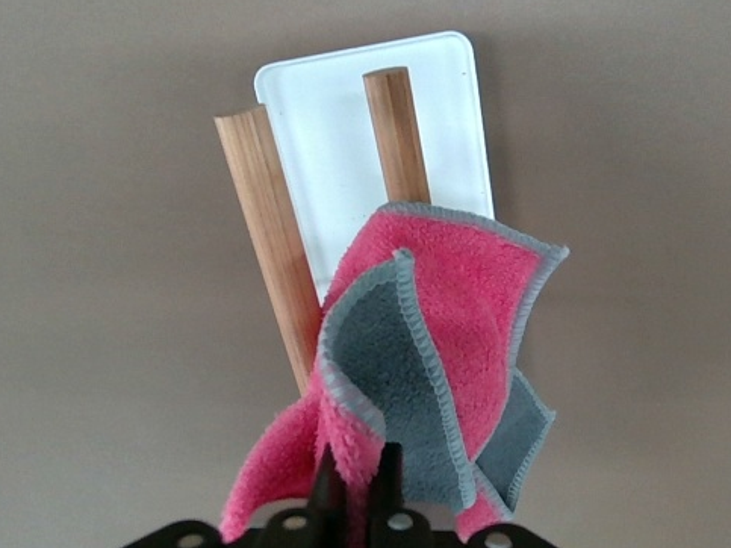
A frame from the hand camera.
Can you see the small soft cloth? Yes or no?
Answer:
Yes.
